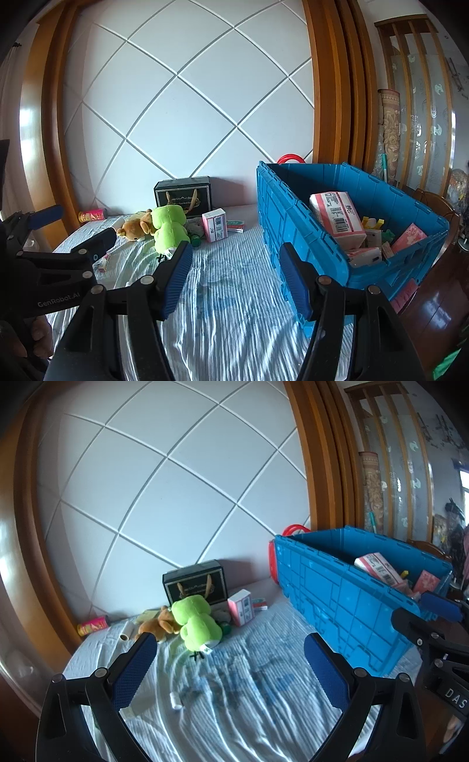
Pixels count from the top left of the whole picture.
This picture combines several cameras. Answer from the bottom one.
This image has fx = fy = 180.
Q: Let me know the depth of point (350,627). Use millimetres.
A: 334
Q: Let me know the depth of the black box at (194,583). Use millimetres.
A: 788
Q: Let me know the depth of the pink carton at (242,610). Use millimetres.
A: 670
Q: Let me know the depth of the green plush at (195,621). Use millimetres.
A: 582
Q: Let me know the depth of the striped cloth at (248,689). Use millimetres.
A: 435
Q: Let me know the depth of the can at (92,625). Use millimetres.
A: 729
